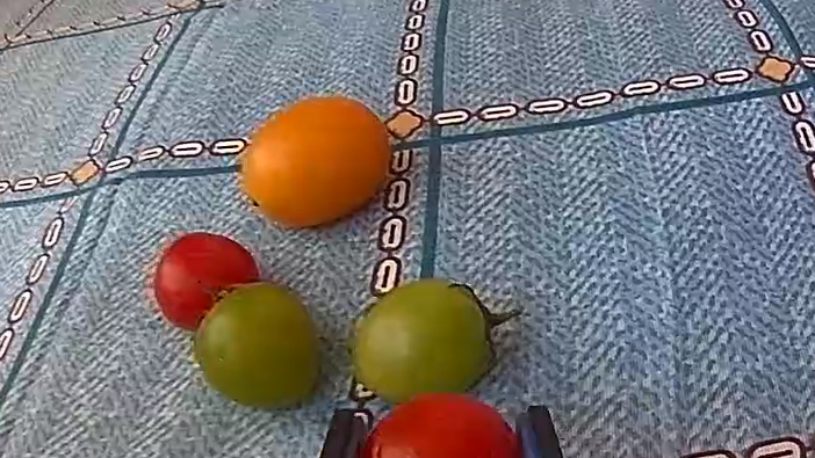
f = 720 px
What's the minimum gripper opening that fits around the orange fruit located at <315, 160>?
43 millimeters

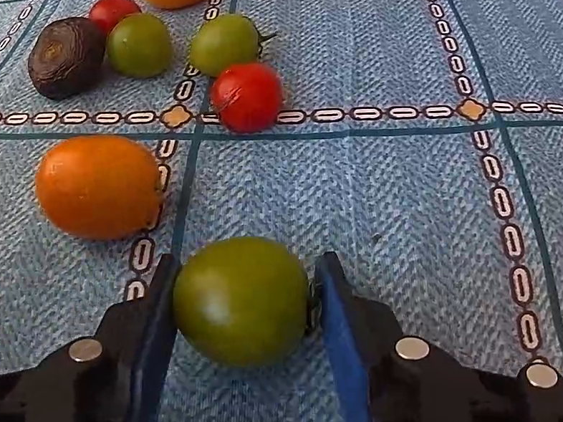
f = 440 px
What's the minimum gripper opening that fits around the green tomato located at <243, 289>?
31 millimeters

